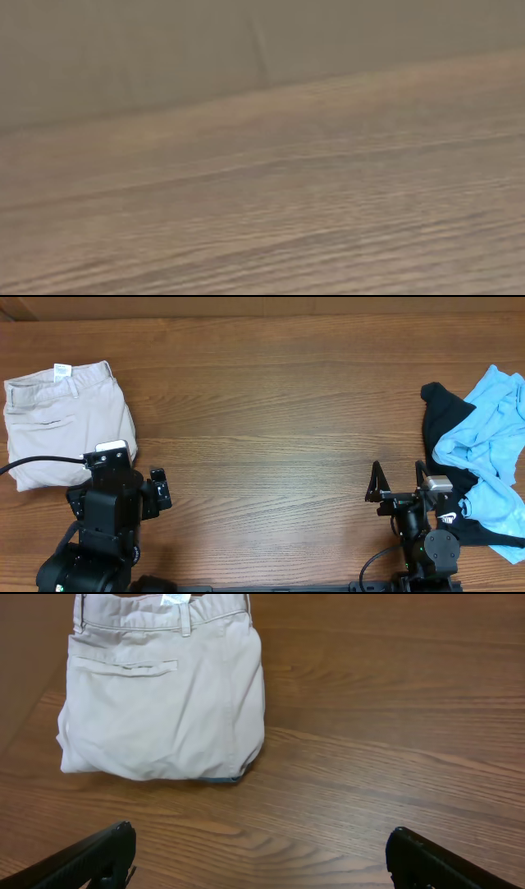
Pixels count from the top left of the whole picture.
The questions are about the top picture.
[request] Tell me the distance from the camera to the spot at pixel (x=234, y=40).
a) 24.5 in
b) 47.6 in
[reply] a) 24.5 in
[request] dist the spot at pixel (x=251, y=108) to the spot at pixel (x=12, y=4)?
a) 10.6 in
b) 5.2 in
[reply] a) 10.6 in
[request] What distance is there between the spot at pixel (x=104, y=76) and the spot at pixel (x=111, y=246)?
a) 10.2 in
b) 19.1 in
[reply] a) 10.2 in
[request] is the camera less than 13 in away from the spot at pixel (x=12, y=4)
a) No
b) Yes
[reply] a) No
[request] How far back from the lens is the spot at pixel (x=111, y=246)?
a) 18.2 in
b) 3.1 in
c) 10.1 in
d) 5.6 in
[reply] a) 18.2 in
[request] What's the depth to the spot at pixel (x=104, y=76)?
a) 44.5 in
b) 75.7 in
c) 26.2 in
[reply] c) 26.2 in
[request] Which lies at the greater depth: the spot at pixel (x=228, y=224) or the spot at pixel (x=251, y=108)?
a) the spot at pixel (x=228, y=224)
b) the spot at pixel (x=251, y=108)
[reply] b) the spot at pixel (x=251, y=108)
